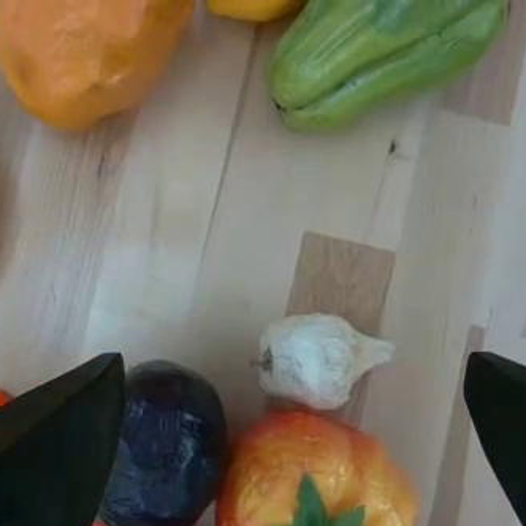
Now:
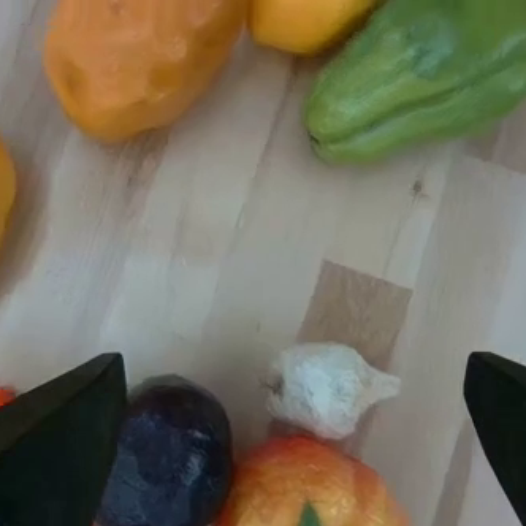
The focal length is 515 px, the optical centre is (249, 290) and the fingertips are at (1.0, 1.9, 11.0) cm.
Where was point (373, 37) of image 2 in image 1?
out of view
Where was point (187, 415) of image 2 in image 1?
[176, 399]
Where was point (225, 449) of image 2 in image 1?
[219, 429]
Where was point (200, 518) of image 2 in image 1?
[199, 500]
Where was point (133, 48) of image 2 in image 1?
[81, 29]
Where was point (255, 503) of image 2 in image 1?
[254, 479]
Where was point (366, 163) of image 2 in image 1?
[337, 128]
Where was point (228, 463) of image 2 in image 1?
[223, 442]
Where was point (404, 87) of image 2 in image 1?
[367, 44]
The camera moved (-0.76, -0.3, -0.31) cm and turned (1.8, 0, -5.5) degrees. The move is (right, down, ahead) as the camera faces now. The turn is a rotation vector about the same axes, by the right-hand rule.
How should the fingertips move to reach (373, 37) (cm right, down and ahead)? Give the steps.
Match in image 1: out of view, so can't triangulate
Depth ~ 21.0 cm
Right of the camera = (x - centre x) * depth / focal length = (373 - 249) * 21.0 / 515 = 5.1 cm
Down from the camera = (y - centre y) * depth / focal length = (37 - 290) * 21.0 / 515 = -10.3 cm
From the fingertips = (right, down, depth) - fingertips = (5.1, -10.3, 21.0) - (1.0, 1.9, 11.0) = (4.1, -12.2, 10.0) cm
Is that point where the fingertips would close? no
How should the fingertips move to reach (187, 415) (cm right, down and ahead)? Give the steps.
Match in image 1: (176, 399)
Lens distortion: small
Without the rotation = (176, 399) rotated by (-1.8, 0, 5.5) degrees = (165, 408)
Shift in x = 165 - 187 = -22 px
Pixels from centre = 165 - 249 = -84 px
Depth = (focal length * move right - pixels from centre * move ahead) / shift = (515 * (-0.76) - (-84) * (-0.31)) / (-22) = (-391.4 - 26.04) / (-22) = -417.44 / (-22) = 19.0 cm
Right of the camera = (x - centre x) * depth / focal length = (187 - 249) * 19.0 / 515 = -2.3 cm
Down from the camera = (y - centre y) * depth / focal length = (415 - 290) * 19.0 / 515 = 4.6 cm
From the fingertips = (right, down, depth) - fingertips = (-2.3, 4.6, 19.0) - (1.0, 1.9, 11.0) = (-3.3, 2.7, 8.0) cm
Is that point where the fingertips would close? no
